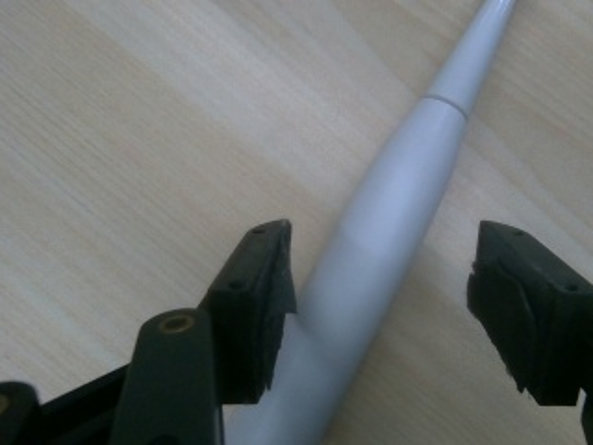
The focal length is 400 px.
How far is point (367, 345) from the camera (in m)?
0.123
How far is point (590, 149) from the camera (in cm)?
13.9
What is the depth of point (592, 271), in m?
0.135
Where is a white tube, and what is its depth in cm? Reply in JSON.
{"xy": [364, 264], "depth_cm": 11.8}
